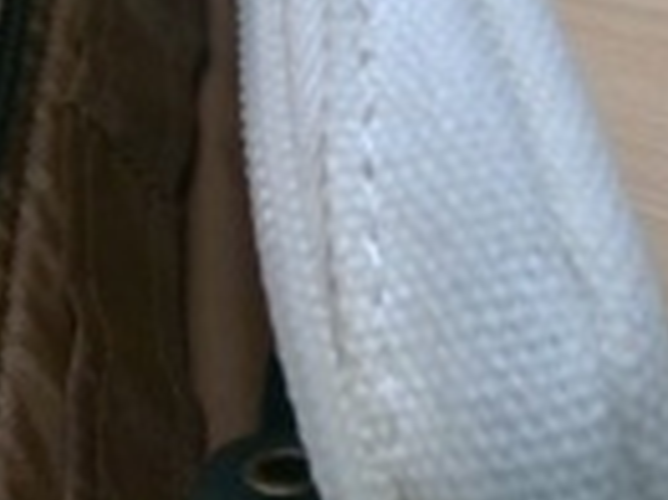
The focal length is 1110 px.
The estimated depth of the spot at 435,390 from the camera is 0.067 m.
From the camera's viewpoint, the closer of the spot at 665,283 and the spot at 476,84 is the spot at 476,84.
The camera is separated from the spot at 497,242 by 0.070 m.
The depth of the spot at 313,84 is 0.072 m.
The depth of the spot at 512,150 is 0.073 m.
